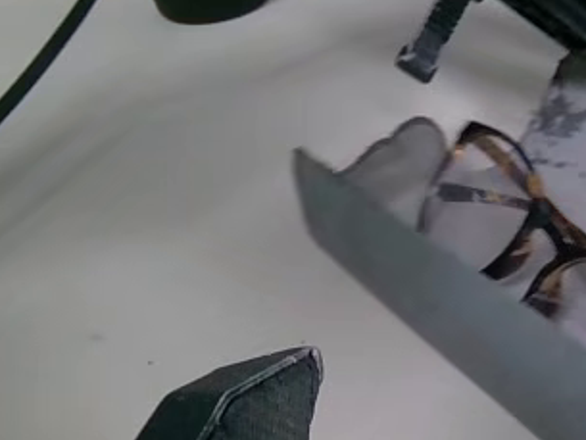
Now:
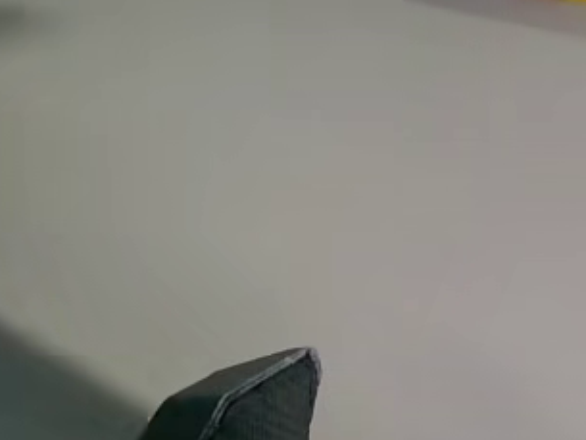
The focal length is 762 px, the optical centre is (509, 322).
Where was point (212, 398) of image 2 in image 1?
on the gripper
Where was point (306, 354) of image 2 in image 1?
on the gripper
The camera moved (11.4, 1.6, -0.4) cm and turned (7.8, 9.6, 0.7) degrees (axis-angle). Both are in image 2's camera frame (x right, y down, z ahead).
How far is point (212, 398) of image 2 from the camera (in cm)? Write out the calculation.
Match in image 1: it moves with the camera, so can't triangulate
Depth ≈ 7.4 cm
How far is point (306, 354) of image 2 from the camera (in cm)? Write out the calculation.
Match in image 1: it moves with the camera, so can't triangulate
Depth ≈ 9.7 cm
